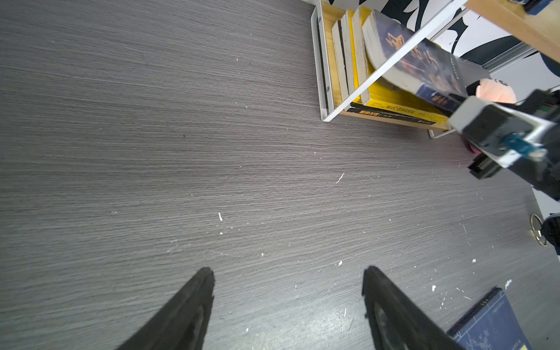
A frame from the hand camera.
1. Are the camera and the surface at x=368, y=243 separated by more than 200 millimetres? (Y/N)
Y
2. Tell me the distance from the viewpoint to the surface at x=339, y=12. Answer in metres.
0.348 metres
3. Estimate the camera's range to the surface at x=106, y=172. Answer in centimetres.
20.2 centimetres
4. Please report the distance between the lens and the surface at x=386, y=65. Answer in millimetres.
211 millimetres
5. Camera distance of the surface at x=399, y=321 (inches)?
2.6 inches
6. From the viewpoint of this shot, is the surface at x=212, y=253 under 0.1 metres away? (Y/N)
N
